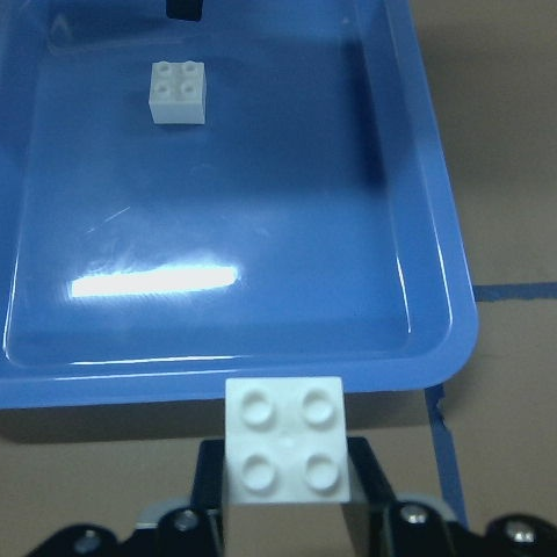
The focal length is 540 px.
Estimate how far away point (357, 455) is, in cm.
14.4
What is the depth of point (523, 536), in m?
0.102
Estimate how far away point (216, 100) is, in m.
0.348
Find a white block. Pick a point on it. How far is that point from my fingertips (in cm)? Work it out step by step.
Where the fingertips would meet: pixel (283, 472), depth ≈ 16.0 cm
White block: pixel (286, 434), depth ≈ 14.1 cm
Ahead = object depth - fingertip depth = 14.1 - 16.0 = -1.9 cm
Right of the fingertips ≈ -0.1 cm
Down from the fingertips ≈ -1.7 cm
Straight-line distance = sqrt(ahead^2 + right^2 + down^2) = sqrt((-1.9)^2 + (-0.1)^2 + (-1.7)^2) = 2.6 cm
